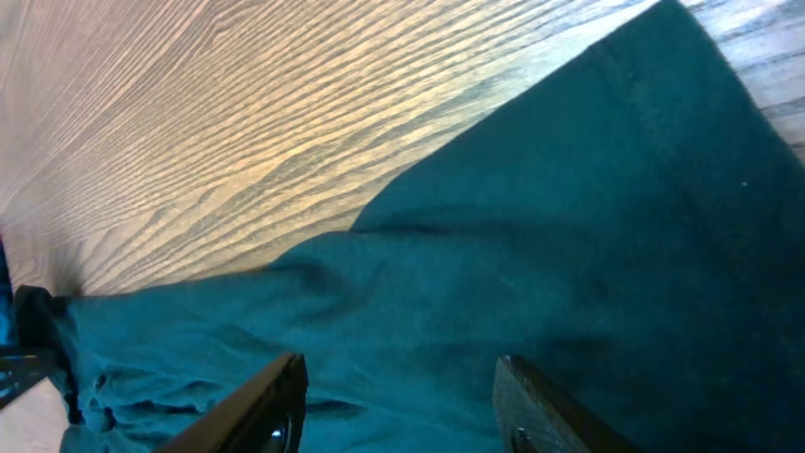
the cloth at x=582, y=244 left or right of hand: Right.
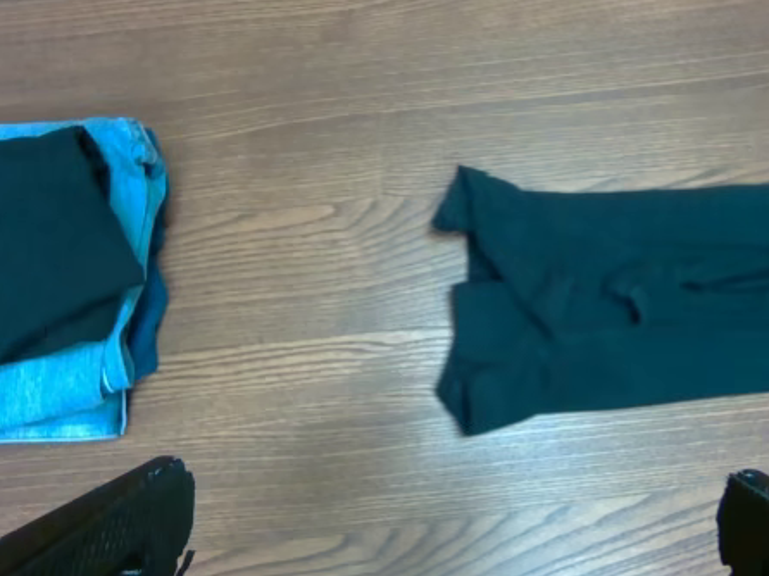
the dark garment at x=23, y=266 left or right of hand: Left.
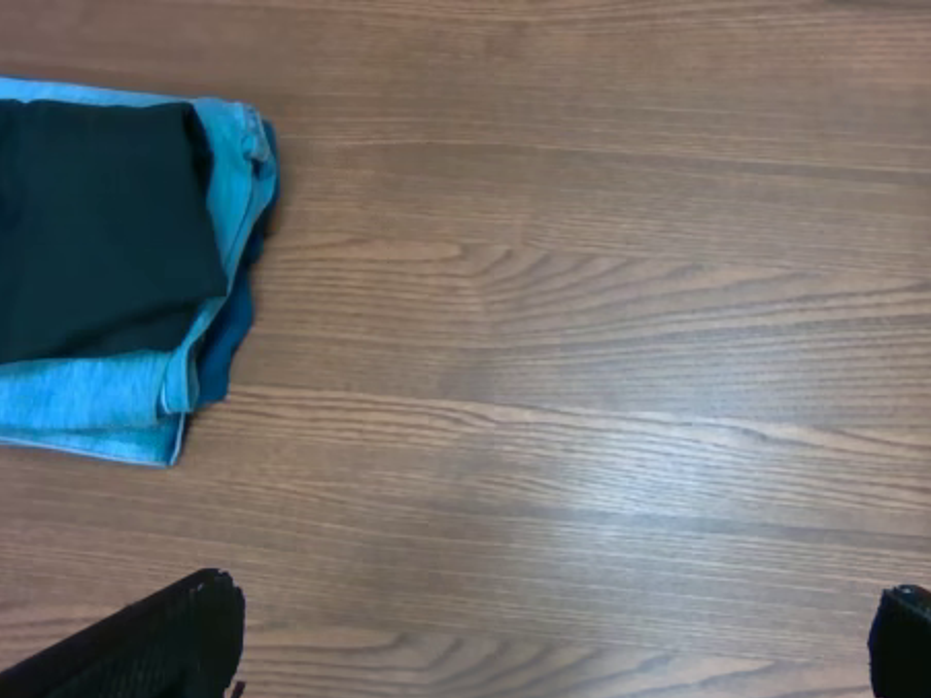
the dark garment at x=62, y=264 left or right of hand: Left.
